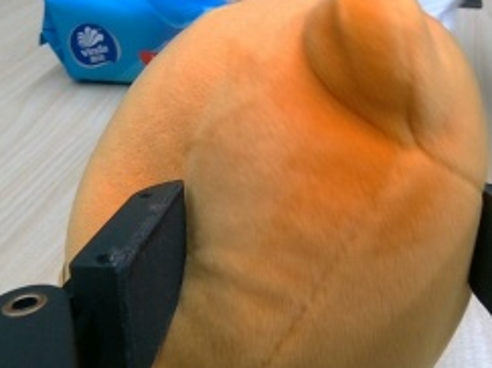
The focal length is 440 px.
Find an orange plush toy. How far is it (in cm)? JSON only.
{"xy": [294, 203], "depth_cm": 7.9}
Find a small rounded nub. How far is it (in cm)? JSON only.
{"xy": [369, 47], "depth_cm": 7.5}
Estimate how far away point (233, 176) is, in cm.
8.3
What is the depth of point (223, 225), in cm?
8.4
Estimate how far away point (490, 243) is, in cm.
8.7
